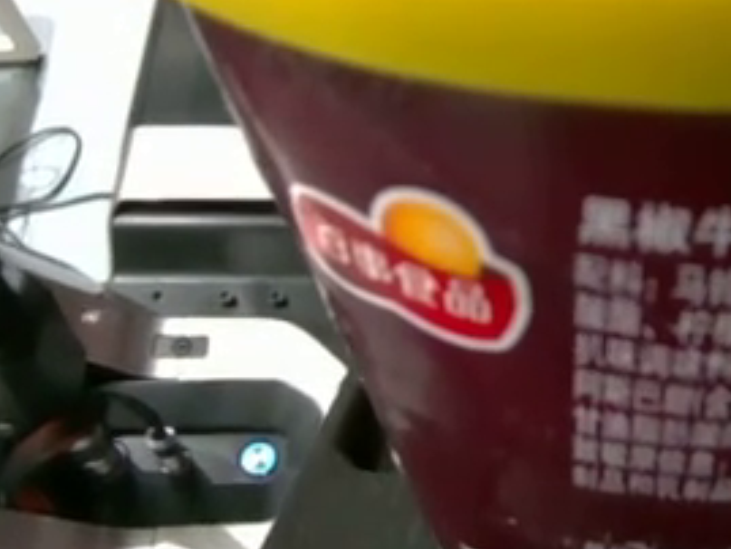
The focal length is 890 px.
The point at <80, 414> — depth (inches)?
It's roughly 15.7 inches from the lens.
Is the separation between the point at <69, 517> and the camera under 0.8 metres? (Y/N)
Y.
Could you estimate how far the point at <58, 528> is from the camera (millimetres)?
411 millimetres from the camera.
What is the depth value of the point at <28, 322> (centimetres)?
35.0 centimetres from the camera.
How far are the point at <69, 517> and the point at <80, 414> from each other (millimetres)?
That's roughly 55 millimetres.
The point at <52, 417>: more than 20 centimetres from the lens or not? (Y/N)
Y.
